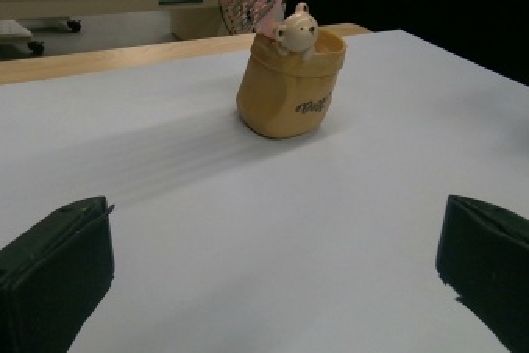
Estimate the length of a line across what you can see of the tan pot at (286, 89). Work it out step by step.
Real span ≈ 7.5 cm
Edges: (246, 68), (332, 94)
Span in pixels = √((332 − 246)² + (94 − 68)²) = 90 px
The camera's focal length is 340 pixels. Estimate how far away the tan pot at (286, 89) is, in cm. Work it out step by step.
Distance = focal length × real span / span in pixels = 340 × 7.5 / 90 = 28.3 cm
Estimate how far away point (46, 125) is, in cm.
27.0
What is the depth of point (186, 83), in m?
0.354
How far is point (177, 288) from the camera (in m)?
0.184
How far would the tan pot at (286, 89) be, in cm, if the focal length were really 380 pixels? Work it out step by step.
Distance = focal length × real span / span in pixels = 380 × 7.5 / 90 = 31.7 cm
